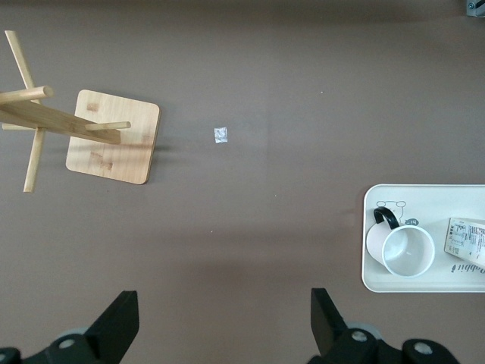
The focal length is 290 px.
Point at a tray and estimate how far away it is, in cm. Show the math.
Position in the image: (427, 206)
Endpoints: (423, 185), (423, 292)
Size in the image = 292 − 185 = 107 px
Real size ≈ 22.0 cm
Depth = focal length × real size / size in the image = 290 × 22.0 / 107 = 59.6 cm
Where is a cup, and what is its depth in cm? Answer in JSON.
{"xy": [403, 248], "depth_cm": 59.4}
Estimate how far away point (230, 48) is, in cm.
57.3
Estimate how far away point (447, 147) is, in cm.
58.7
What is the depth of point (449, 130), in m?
0.586
